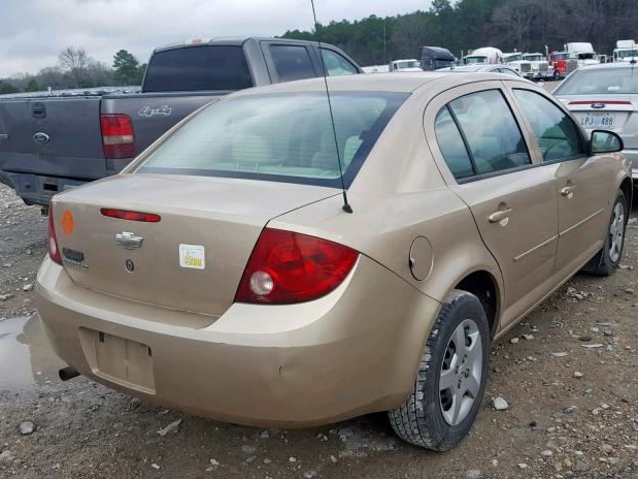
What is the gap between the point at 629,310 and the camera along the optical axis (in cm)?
420

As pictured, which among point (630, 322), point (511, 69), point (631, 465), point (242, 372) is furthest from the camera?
point (511, 69)

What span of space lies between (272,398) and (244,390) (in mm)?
99

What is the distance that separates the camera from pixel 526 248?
3155mm

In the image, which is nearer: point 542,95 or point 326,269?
point 326,269

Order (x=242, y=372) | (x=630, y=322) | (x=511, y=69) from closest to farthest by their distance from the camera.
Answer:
(x=242, y=372) → (x=630, y=322) → (x=511, y=69)

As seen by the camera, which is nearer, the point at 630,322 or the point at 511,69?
the point at 630,322

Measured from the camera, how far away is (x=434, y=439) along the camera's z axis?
2551 mm

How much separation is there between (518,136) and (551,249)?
2.14ft

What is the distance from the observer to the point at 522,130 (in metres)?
3.42

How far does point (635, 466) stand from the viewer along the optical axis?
2536 millimetres

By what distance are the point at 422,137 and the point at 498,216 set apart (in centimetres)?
56

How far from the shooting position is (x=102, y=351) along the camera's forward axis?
8.04ft

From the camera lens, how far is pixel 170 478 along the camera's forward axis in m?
2.59

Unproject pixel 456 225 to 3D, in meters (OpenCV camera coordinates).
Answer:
(0.56, -0.06, 2.57)

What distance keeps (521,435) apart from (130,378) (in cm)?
171

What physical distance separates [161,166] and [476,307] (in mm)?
1577

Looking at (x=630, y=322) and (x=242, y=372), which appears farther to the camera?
(x=630, y=322)

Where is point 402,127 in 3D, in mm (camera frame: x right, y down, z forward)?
(347, -464, 2602)

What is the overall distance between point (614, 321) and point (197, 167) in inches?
112

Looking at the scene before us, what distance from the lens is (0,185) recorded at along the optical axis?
11.2 meters

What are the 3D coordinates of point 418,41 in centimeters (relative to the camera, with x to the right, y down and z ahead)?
(134, -265, 841)

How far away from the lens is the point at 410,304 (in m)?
2.29
